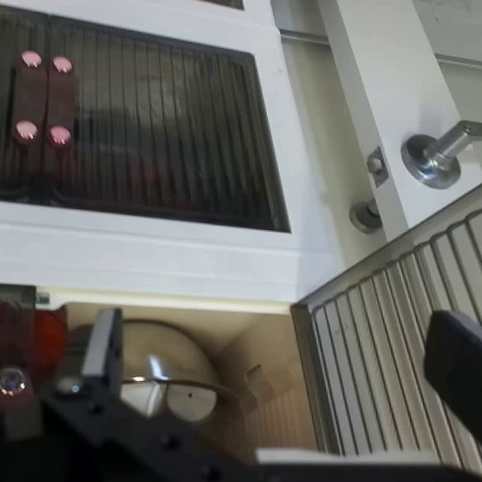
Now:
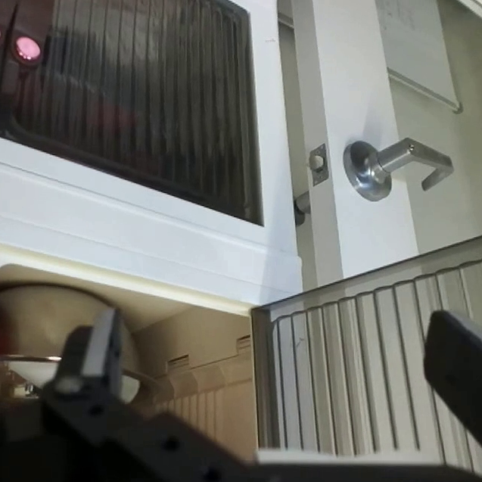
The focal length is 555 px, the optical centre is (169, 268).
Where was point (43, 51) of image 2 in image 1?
[73, 133]
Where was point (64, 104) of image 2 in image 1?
[96, 170]
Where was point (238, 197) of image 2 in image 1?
[267, 212]
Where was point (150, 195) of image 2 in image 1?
[179, 227]
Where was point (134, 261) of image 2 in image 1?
[171, 283]
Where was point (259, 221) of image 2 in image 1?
[287, 229]
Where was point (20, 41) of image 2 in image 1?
[53, 130]
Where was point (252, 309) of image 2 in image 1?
[291, 306]
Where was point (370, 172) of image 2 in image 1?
[432, 162]
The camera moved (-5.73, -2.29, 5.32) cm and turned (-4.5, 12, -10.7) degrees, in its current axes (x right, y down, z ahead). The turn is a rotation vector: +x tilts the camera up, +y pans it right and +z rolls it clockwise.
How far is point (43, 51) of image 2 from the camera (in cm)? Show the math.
Match in image 1: (73, 133)
Lens distortion: small
With the camera's turn undone = (73, 133) rotated by (4.5, -12, 10.7) degrees = (-22, 48)
Parallax in x = -22 − 43 = -65 px
Pixels from centre = -22 − 169 = -191 px
Depth = (focal length × move right − pixels from centre × move ahead) / parallax = (555 × (-5.73) − (-191) × 5.32) / (-65) = (-3180.15 − (-1016.12)) / (-65) = -2164.03 / (-65) = 33.3 cm
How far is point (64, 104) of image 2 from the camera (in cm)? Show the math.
Match in image 1: (96, 170)
Lens distortion: small
With the camera's turn undone = (96, 170) rotated by (4.5, -12, 10.7) degrees = (-4, 94)
Parallax in x = -4 − 64 = -68 px
Pixels from centre = -4 − 169 = -173 px
Depth = (focal length × move right − pixels from centre × move ahead) / parallax = (555 × (-5.73) − (-173) × 5.32) / (-68) = (-3180.15 − (-920.36)) / (-68) = -2259.79 / (-68) = 33.2 cm
